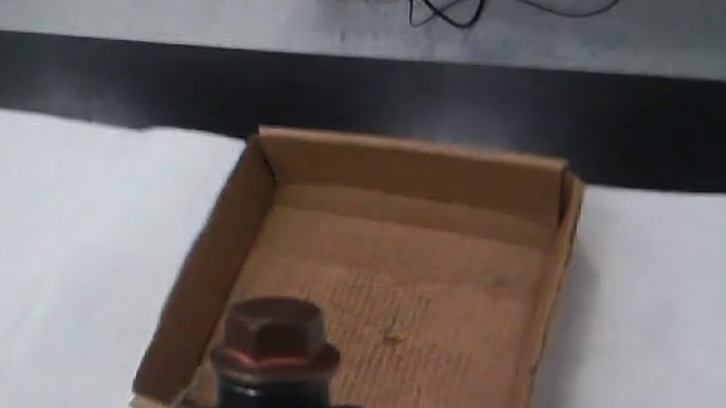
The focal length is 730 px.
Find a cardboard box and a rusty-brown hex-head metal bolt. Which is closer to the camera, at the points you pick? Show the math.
Cardboard box: at (432, 250), depth: about 35.2 cm
Rusty-brown hex-head metal bolt: at (274, 336), depth: about 10.4 cm
Depths: 10.4 < 35.2
Answer: rusty-brown hex-head metal bolt
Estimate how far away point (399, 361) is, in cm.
33.1
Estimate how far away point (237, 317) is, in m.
0.107
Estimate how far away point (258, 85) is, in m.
0.448
